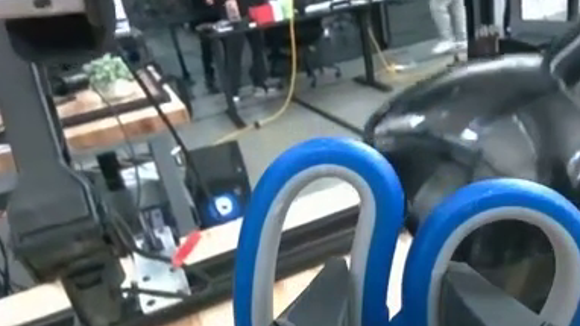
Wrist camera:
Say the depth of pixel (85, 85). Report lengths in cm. ~170.5 centimeters
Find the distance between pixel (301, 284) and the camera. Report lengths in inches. ~21.0 inches
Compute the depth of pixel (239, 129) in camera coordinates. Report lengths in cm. ~380.8 centimeters
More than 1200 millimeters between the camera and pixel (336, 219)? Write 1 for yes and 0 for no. 0
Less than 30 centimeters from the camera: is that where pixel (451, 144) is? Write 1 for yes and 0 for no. 1
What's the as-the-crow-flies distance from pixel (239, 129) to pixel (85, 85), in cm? ~212.2 centimeters
